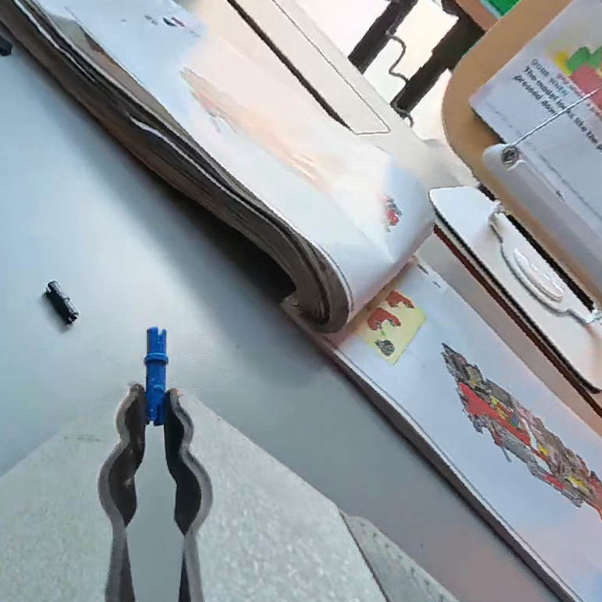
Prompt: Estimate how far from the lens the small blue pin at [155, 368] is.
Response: Approx. 14.5 centimeters.

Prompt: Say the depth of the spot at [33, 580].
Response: Approx. 7.1 centimeters.

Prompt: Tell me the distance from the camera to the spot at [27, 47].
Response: Approx. 33.7 centimeters.

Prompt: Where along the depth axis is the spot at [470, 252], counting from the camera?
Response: Approx. 61.8 centimeters.

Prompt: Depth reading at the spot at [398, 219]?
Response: Approx. 43.2 centimeters.

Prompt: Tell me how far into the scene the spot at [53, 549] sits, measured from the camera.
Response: Approx. 7.7 centimeters.

